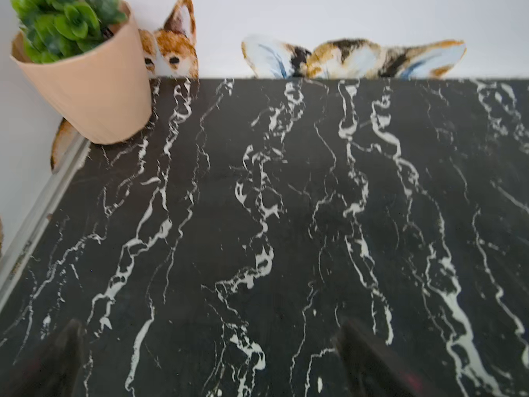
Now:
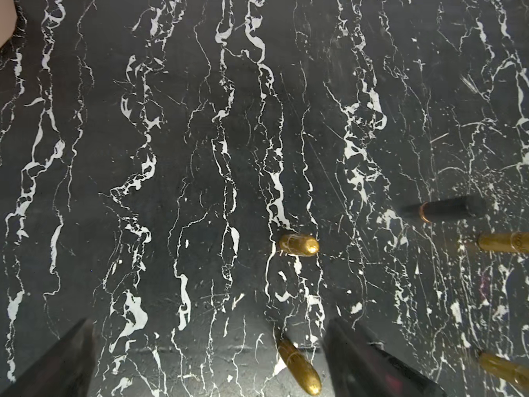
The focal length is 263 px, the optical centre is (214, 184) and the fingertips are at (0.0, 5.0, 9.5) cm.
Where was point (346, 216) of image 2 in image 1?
out of view
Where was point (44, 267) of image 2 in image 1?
[119, 377]
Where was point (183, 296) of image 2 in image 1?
out of view
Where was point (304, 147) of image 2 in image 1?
[488, 261]
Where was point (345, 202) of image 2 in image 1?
out of view
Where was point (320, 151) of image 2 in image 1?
[517, 270]
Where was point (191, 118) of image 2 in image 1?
[316, 210]
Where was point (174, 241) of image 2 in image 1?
[299, 376]
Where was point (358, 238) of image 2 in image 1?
out of view
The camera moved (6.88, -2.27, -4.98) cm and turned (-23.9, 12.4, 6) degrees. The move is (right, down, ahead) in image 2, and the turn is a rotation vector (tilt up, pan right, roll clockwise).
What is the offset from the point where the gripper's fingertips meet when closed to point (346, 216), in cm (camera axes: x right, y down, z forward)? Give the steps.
In image 1: out of view, so can't triangulate
Depth ≈ 30.2 cm
Right of the camera ≈ 15.2 cm
Down from the camera ≈ 3.4 cm
Offset = (right, down, depth) − fingertips = (15.2, 3.4, 30.2) − (0.0, 5.0, 9.5) = (15.2, -1.6, 20.7) cm
Between the fingers? no
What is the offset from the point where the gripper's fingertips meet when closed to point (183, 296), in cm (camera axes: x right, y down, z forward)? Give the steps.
In image 1: out of view, so can't triangulate
Depth ≈ 28.1 cm
Right of the camera ≈ -3.3 cm
Down from the camera ≈ 11.2 cm
Offset = (right, down, depth) − fingertips = (-3.3, 11.2, 28.1) − (0.0, 5.0, 9.5) = (-3.3, 6.2, 18.6) cm
Between the fingers? no
